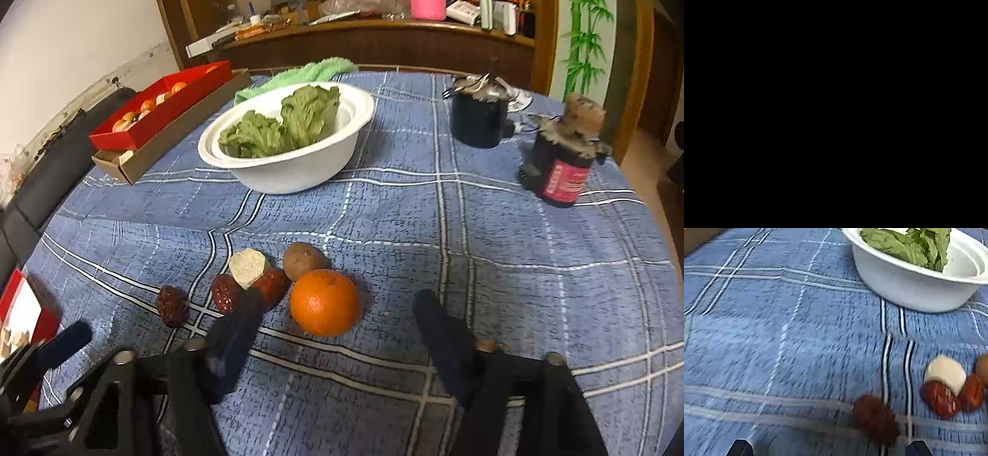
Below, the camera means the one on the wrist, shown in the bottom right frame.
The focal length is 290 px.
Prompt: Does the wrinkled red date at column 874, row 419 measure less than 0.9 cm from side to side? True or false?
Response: False

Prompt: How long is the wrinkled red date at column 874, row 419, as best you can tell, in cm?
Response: 3.1

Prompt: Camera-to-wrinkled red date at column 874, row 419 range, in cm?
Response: 14.5

